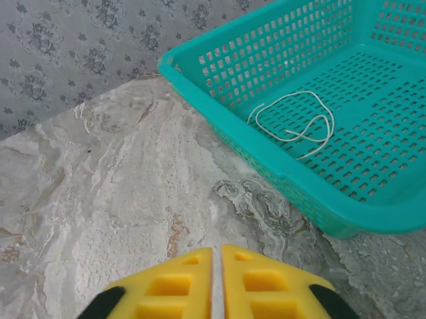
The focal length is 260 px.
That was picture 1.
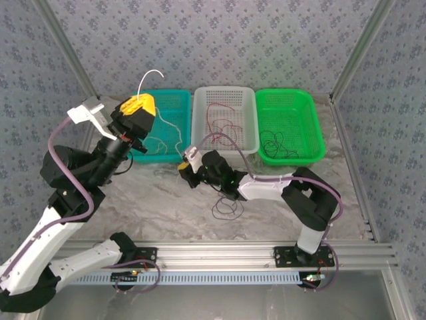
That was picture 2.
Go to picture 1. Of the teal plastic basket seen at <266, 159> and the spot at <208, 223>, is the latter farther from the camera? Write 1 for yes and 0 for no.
1
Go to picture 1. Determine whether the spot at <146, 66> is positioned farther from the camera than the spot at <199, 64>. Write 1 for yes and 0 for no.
1
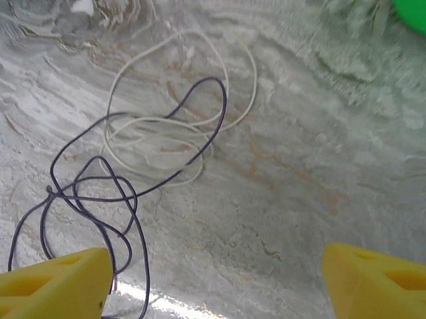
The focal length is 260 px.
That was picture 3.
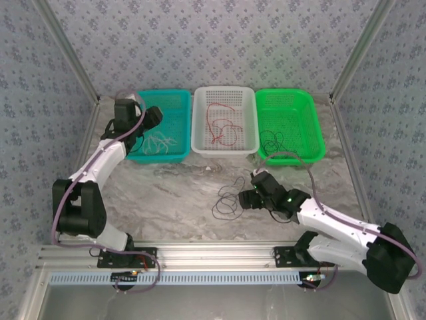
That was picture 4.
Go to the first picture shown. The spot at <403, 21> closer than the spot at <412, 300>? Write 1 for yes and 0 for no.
0
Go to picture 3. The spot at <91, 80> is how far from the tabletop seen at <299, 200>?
6.8 inches.
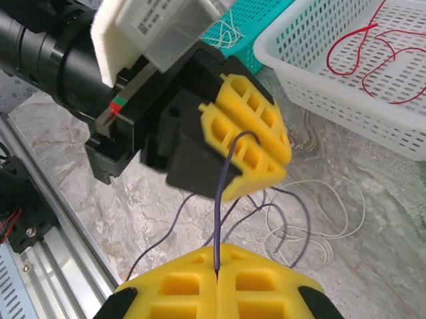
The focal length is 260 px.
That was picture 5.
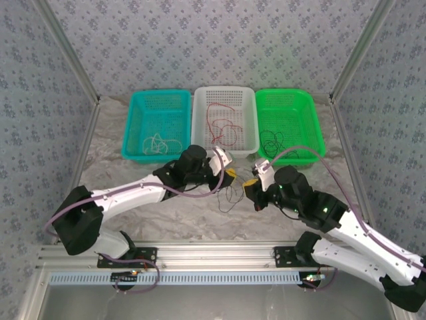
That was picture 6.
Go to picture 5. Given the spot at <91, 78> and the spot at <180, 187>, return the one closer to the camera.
The spot at <91, 78>.
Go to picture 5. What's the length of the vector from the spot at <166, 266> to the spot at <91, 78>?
4.0 inches.
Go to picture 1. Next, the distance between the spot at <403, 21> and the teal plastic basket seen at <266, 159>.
13.8 inches.
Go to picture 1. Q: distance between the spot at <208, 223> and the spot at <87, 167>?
7.3 inches.
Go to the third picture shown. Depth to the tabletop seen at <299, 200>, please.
6.2 inches.
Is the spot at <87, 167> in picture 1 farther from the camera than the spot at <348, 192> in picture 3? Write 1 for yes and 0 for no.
1
